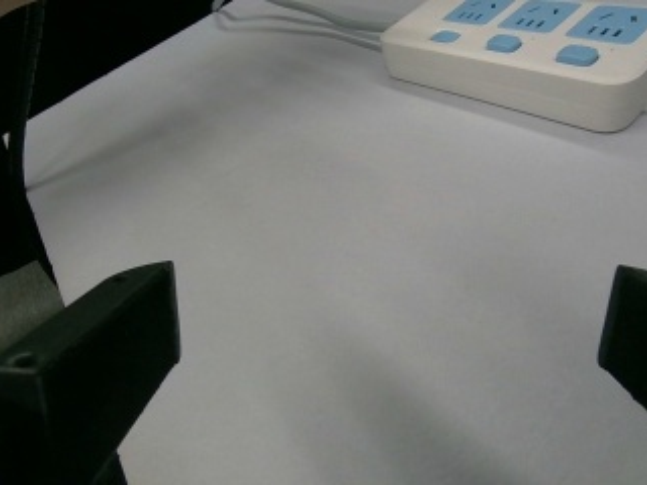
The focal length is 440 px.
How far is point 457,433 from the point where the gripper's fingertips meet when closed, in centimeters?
7.5

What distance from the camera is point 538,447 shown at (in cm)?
13.6

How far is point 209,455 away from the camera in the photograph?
174 mm

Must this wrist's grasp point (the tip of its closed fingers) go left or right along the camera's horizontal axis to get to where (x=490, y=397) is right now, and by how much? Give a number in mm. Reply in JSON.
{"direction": "right", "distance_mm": 45}

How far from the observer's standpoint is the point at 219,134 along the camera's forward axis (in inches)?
13.54

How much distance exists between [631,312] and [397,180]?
0.17 metres

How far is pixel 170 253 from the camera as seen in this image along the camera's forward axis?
267 mm

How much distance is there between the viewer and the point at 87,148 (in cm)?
40.9

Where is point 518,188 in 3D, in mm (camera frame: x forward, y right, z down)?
(206, 94, -26)

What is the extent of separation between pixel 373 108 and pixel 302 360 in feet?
0.60

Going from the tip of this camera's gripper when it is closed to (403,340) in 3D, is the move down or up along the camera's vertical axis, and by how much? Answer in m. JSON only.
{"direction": "down", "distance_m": 0.033}

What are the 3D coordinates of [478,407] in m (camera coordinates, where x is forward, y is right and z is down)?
(0.150, 0.054, 0.057)

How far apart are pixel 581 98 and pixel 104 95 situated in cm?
46.7

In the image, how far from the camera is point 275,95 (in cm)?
35.4

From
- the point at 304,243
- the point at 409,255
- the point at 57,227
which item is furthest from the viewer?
the point at 57,227

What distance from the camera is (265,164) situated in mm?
294

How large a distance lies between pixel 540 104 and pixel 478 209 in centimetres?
7.2

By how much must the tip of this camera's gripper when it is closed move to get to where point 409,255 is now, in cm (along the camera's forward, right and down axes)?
(9.2, 2.6, 0.0)

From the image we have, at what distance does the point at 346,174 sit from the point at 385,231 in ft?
0.18

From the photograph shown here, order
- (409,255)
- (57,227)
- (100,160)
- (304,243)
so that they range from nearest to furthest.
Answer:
(409,255), (304,243), (57,227), (100,160)

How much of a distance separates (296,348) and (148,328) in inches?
4.50

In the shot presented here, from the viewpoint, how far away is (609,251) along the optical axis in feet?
0.56

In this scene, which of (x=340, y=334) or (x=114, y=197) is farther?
(x=114, y=197)

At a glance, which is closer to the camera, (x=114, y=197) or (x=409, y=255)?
(x=409, y=255)

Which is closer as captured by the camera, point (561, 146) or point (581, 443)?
point (581, 443)

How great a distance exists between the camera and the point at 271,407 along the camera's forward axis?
17.8cm

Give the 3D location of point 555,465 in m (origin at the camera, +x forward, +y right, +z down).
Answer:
(0.132, 0.071, 0.069)
